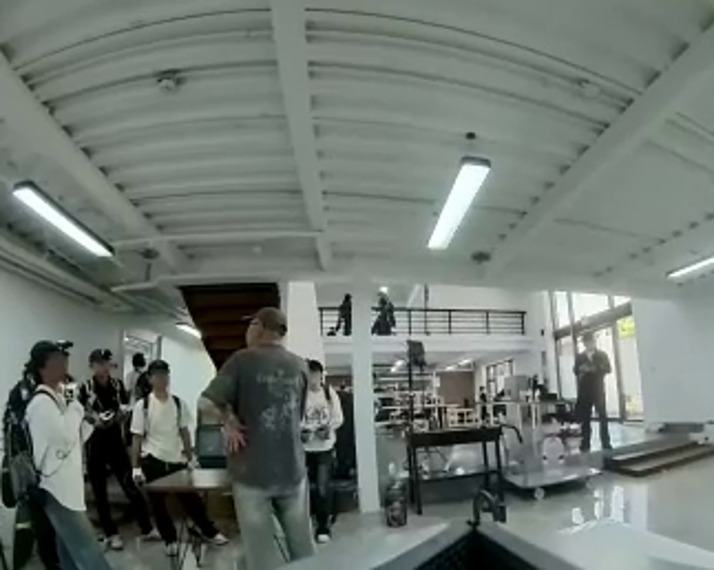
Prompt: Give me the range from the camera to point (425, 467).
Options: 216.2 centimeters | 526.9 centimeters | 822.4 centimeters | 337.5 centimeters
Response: 337.5 centimeters

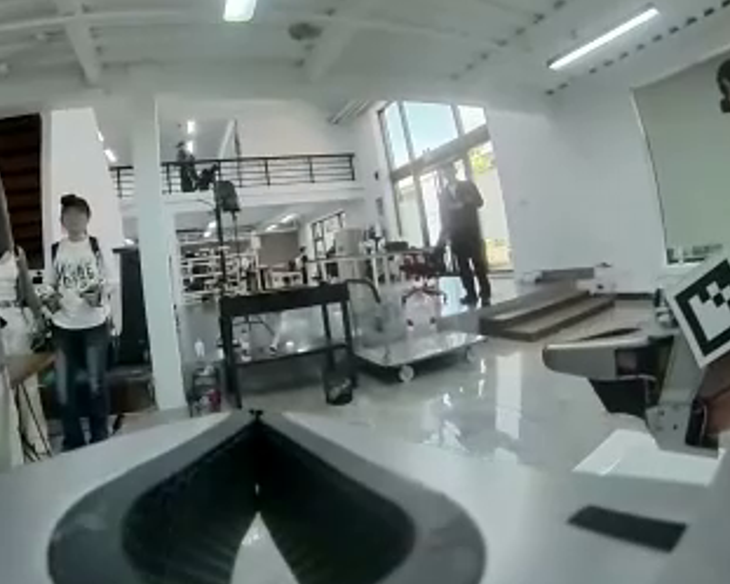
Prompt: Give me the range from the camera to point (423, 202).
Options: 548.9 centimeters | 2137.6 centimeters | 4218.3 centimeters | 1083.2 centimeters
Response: 548.9 centimeters

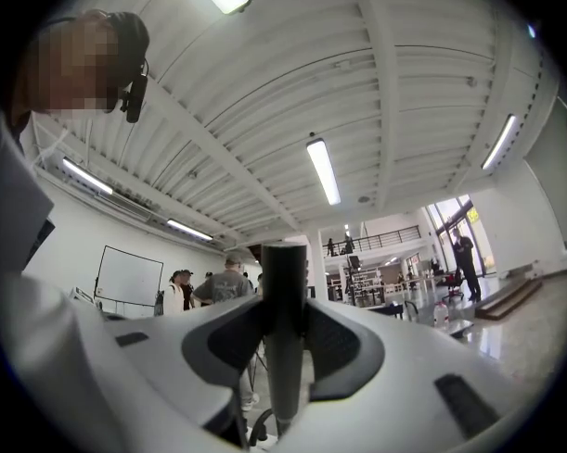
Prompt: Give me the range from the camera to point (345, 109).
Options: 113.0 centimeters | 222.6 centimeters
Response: 113.0 centimeters

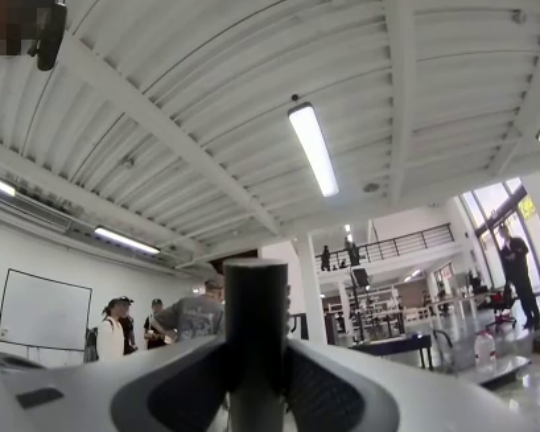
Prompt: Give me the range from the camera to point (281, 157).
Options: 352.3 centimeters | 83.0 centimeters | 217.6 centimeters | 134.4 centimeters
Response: 217.6 centimeters

